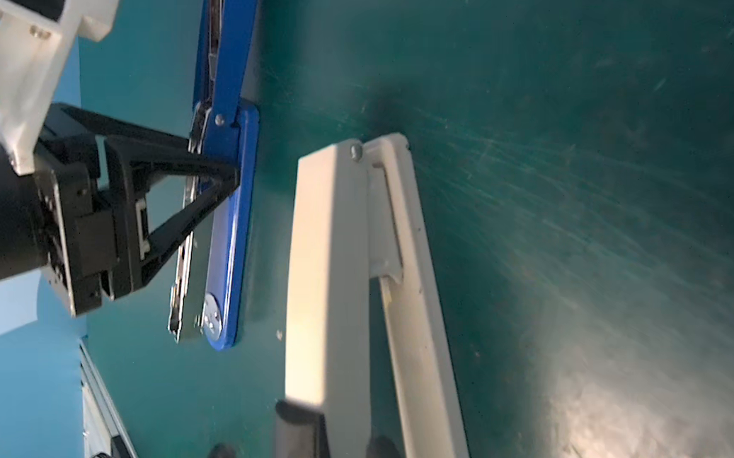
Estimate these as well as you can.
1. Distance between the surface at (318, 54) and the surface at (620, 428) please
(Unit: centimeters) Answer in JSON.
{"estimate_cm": 16.7}
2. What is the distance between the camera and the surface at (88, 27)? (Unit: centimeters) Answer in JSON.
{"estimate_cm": 16.8}
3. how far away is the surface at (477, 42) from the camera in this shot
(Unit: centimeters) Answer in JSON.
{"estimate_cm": 15.5}
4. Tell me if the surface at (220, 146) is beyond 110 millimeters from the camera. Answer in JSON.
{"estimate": true}
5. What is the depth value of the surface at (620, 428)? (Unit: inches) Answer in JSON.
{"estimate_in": 5.5}
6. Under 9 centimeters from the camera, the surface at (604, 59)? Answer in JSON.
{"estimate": false}
